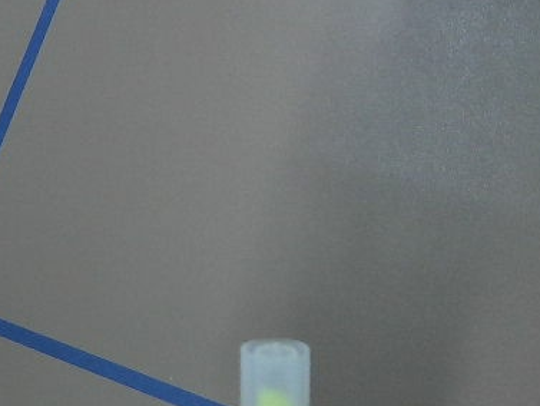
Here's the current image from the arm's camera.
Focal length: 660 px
which of the surface at (318, 402) and the surface at (280, 355) does the camera see from farther away -> surface at (318, 402)
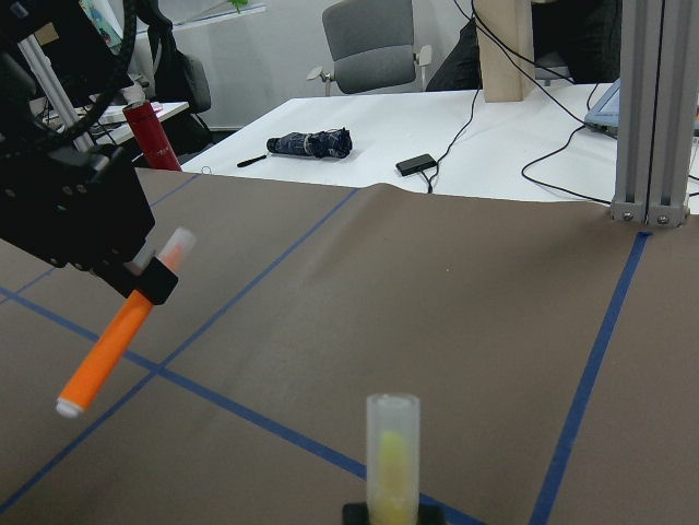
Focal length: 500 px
which of the surface at (226, 493) and the surface at (336, 311) does the camera see from farther away -> surface at (336, 311)
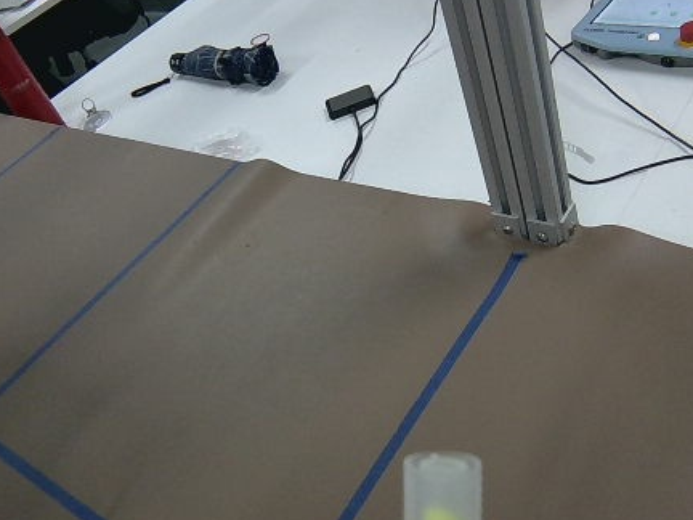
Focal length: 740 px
which of the surface at (687, 406) and the surface at (172, 222) does the camera see from farther away -> surface at (172, 222)
